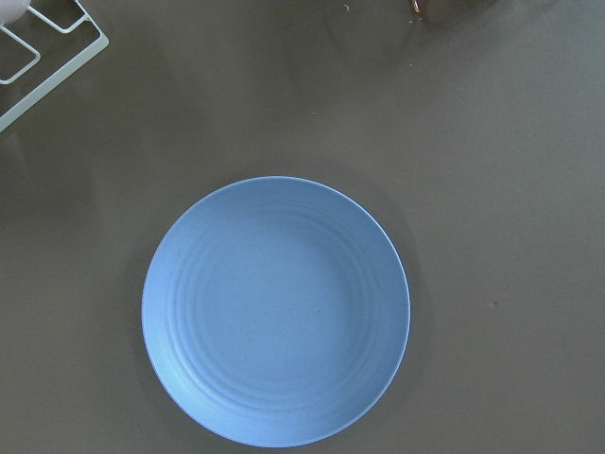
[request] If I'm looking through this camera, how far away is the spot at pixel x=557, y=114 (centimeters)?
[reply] About 40.4 cm.
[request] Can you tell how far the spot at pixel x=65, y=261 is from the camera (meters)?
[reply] 0.406 m from the camera.
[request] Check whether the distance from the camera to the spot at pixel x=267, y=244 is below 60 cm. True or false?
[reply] True.
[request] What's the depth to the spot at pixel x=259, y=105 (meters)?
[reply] Its depth is about 0.412 m.
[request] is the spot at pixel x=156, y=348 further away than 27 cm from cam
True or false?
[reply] True.
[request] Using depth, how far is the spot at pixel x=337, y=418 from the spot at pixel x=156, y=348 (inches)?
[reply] ~6.5 in
